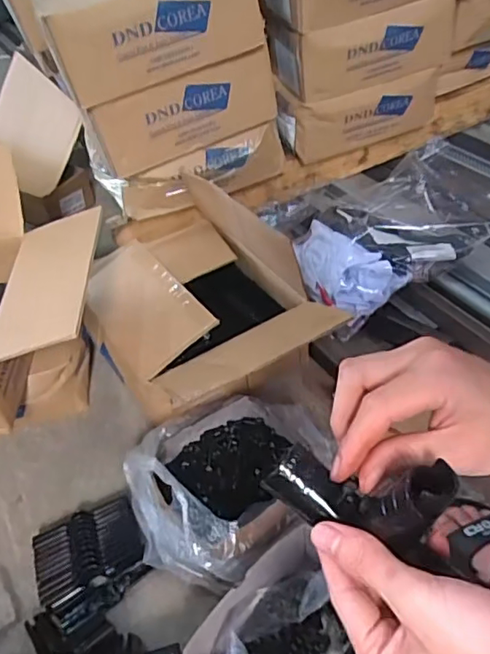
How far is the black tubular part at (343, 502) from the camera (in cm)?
30.7
